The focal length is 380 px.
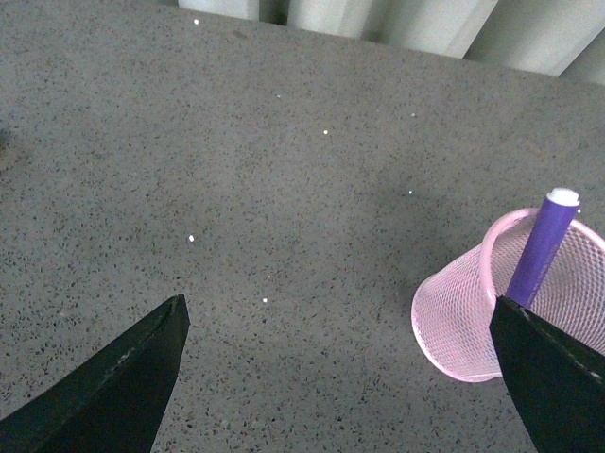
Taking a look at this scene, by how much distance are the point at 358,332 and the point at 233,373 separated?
8.7cm

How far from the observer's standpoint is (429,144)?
0.355 m

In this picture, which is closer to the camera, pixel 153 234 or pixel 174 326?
pixel 174 326

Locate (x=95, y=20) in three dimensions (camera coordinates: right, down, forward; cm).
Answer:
(-20.0, -20.6, 36.3)

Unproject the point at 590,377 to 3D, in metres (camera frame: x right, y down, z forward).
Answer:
(0.054, 0.027, 0.070)

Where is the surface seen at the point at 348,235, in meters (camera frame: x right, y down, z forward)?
(0.035, 0.003, 0.292)

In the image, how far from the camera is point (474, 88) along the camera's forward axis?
406mm

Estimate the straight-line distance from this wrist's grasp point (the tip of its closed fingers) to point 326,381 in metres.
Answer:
0.155

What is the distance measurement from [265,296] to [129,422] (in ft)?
0.605

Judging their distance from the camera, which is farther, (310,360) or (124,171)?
(124,171)

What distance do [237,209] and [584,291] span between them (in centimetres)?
22.4

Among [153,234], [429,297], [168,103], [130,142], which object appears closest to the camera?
[429,297]

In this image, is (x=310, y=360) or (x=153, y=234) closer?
(x=310, y=360)

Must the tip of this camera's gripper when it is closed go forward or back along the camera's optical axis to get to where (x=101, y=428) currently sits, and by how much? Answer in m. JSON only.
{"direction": "back", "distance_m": 0.036}

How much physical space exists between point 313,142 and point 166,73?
0.150m

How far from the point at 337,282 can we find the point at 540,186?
0.229 m

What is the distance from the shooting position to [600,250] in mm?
193

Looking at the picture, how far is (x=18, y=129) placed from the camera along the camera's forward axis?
29.0 centimetres

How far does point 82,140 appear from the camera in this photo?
0.294 metres

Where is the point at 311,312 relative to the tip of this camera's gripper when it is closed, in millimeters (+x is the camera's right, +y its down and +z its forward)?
(-3, 34, 156)

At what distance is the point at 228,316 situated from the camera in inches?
9.76

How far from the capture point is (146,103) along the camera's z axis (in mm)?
323

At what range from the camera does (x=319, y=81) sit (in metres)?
0.371

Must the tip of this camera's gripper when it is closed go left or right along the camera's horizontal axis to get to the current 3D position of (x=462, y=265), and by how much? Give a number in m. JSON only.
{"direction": "right", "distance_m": 0.075}

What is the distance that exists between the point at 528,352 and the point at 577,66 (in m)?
0.519

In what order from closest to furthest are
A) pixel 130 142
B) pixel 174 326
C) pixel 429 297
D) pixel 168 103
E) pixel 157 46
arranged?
1. pixel 174 326
2. pixel 429 297
3. pixel 130 142
4. pixel 168 103
5. pixel 157 46

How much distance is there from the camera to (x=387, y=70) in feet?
1.303
